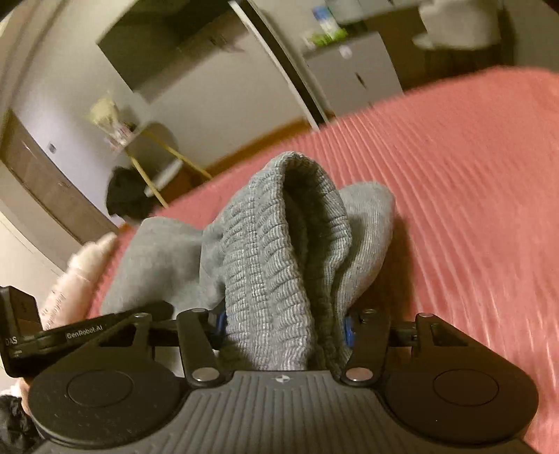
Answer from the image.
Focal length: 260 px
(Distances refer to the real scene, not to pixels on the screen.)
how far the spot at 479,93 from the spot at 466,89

About 3cm.

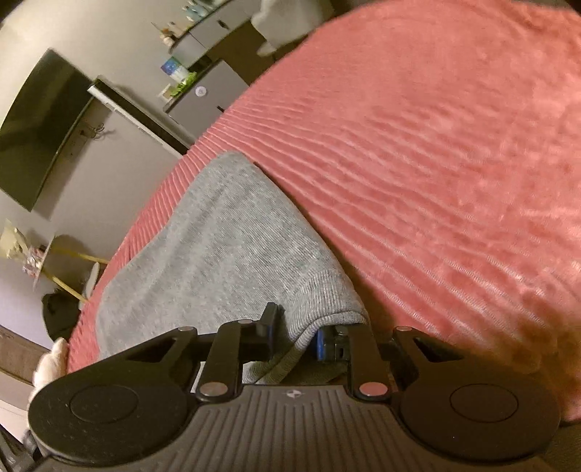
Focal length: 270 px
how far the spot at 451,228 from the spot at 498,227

About 3cm.

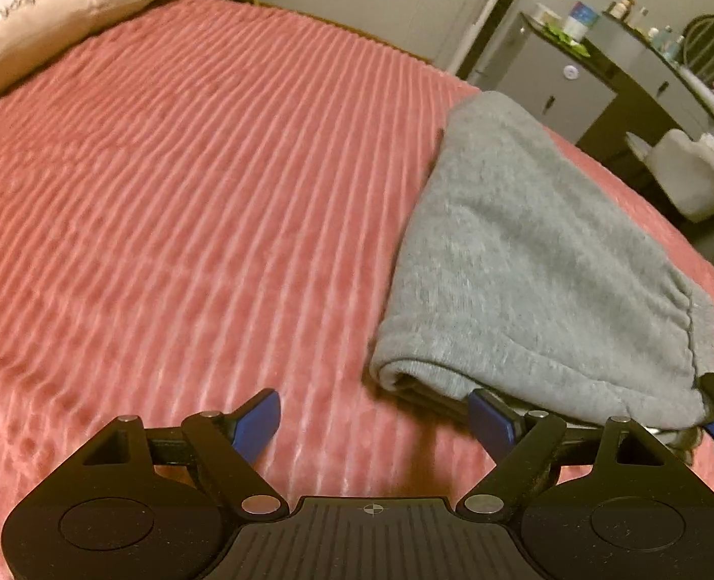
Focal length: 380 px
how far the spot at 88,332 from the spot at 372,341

About 17cm.

